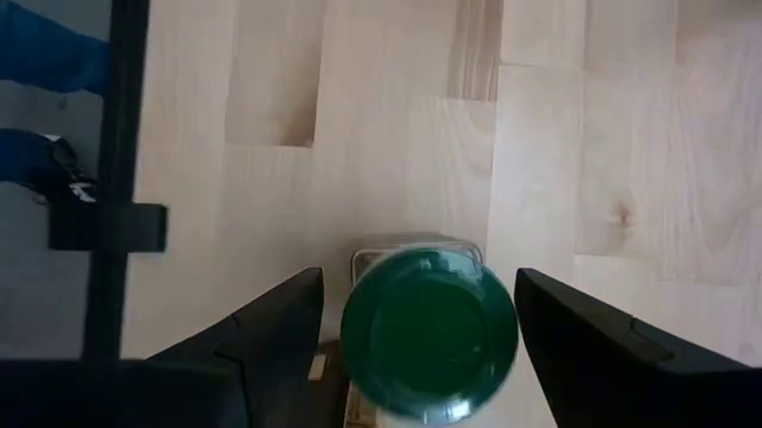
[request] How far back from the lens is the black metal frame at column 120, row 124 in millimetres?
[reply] 200
